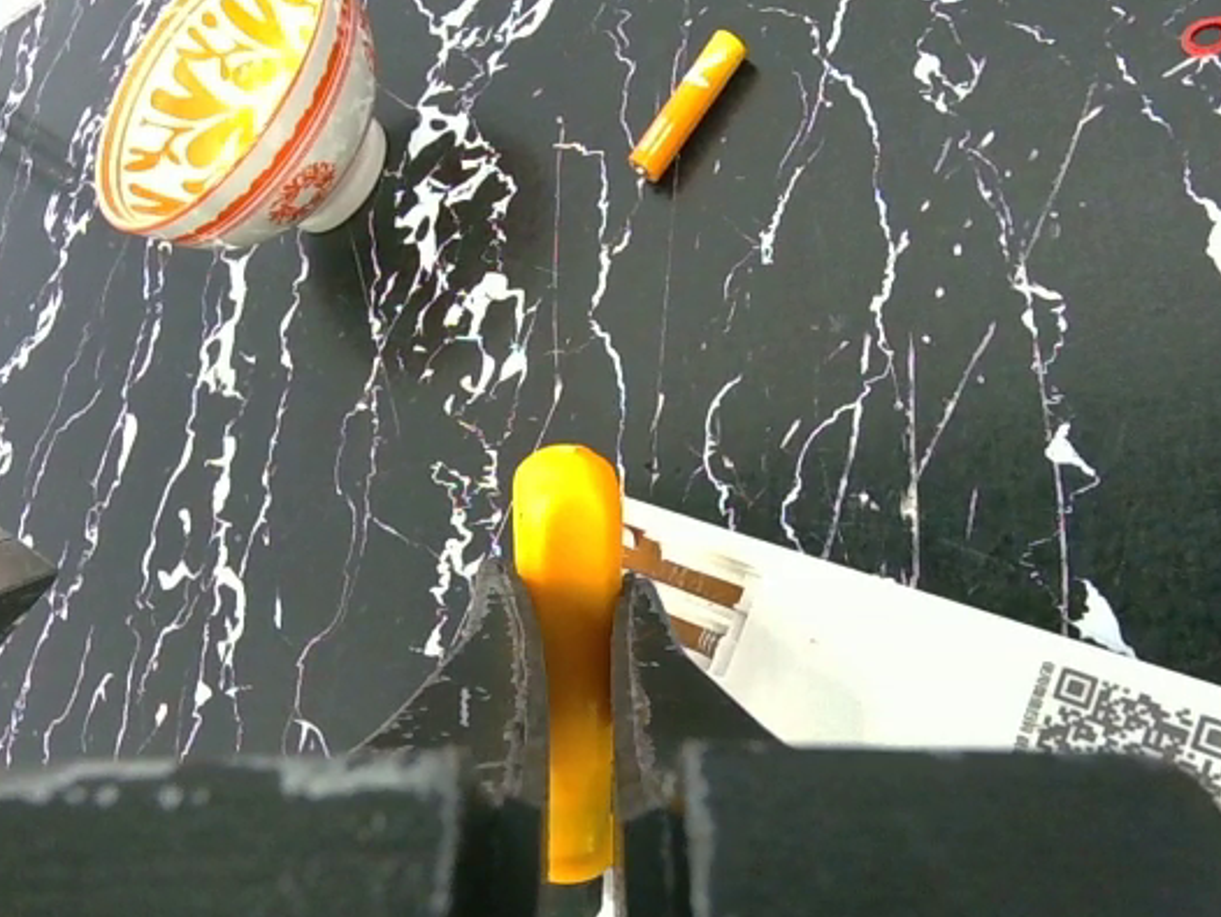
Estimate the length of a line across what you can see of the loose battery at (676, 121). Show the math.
True size ~ 4.5 cm
Opposite edges: (641, 172), (737, 36)
Size in pixels = sqrt((737 - 641)**2 + (172 - 36)**2) = 166 px
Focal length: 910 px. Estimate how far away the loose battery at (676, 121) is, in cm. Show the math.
Distance = focal length * true size / size in pixels = 910 * 4.5 / 166 = 24.7 cm
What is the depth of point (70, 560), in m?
0.358
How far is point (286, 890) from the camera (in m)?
0.032
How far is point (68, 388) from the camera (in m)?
0.404
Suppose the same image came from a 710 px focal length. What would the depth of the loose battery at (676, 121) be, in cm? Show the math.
Distance = focal length * true size / size in pixels = 710 * 4.5 / 166 = 19.2 cm
